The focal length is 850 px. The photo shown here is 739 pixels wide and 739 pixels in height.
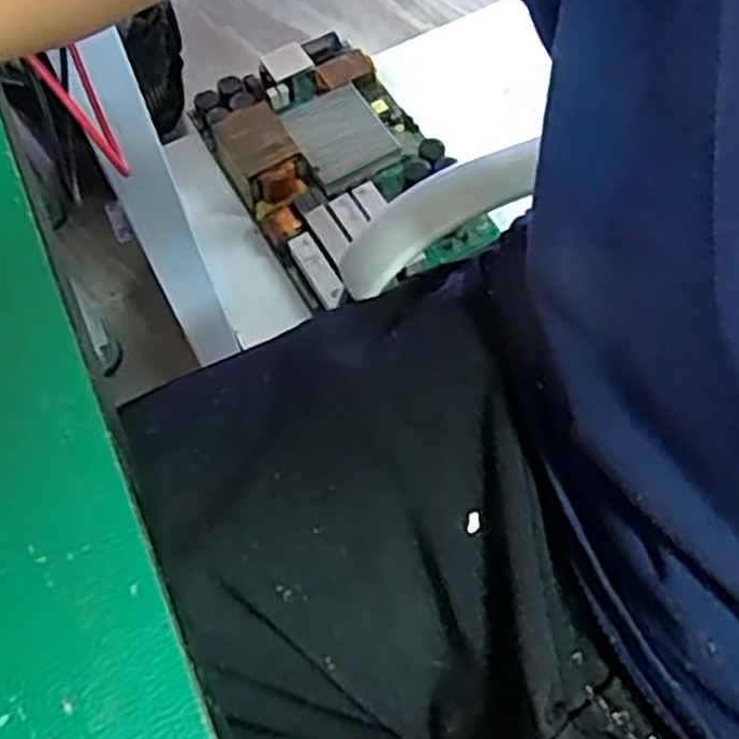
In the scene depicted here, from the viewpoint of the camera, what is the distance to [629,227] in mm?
303

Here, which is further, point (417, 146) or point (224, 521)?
point (417, 146)

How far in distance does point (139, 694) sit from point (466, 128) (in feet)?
3.030

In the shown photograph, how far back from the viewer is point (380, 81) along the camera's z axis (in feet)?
3.212

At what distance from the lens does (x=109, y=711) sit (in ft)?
0.632

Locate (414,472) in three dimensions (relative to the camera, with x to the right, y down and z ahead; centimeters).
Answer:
(2.1, 4.5, 40.4)

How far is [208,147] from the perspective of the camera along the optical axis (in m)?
0.956

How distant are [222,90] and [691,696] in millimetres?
807

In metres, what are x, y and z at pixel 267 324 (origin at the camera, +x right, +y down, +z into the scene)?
(-0.104, -0.050, 0.878)

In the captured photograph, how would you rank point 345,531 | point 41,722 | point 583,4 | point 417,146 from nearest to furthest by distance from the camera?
point 41,722 → point 583,4 → point 345,531 → point 417,146

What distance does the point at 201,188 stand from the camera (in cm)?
94.0

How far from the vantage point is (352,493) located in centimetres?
40.4

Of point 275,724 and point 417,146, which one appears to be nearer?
point 275,724

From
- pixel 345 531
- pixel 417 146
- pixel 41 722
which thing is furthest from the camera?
pixel 417 146

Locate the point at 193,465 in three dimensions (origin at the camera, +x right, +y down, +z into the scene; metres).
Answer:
(-0.084, 0.043, 0.424)

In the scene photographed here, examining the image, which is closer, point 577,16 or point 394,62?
point 577,16

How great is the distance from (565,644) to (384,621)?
0.081 meters

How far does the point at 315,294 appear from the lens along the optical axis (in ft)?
2.883

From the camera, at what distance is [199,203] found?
93.3 centimetres

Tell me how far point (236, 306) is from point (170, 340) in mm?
213

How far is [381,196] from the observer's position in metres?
0.889

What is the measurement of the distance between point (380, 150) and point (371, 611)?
633 mm

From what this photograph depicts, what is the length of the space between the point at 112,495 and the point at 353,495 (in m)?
0.203
